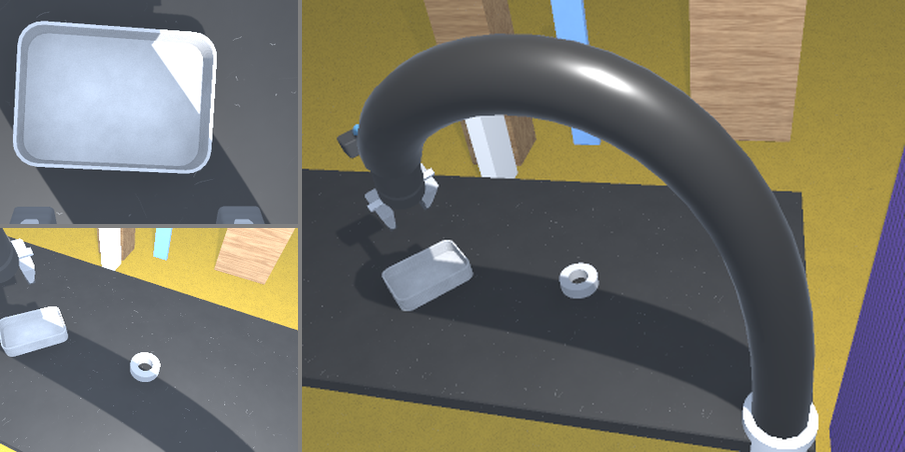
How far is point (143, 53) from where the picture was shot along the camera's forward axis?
0.28 m

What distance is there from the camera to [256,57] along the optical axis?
0.29 m

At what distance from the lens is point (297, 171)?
0.30 m

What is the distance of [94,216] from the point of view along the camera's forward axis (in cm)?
27.6

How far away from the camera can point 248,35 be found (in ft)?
0.97

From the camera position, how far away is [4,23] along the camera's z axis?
271 millimetres

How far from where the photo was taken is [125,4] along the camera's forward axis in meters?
0.28

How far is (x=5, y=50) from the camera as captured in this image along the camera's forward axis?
0.887 feet

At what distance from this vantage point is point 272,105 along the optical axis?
0.30m
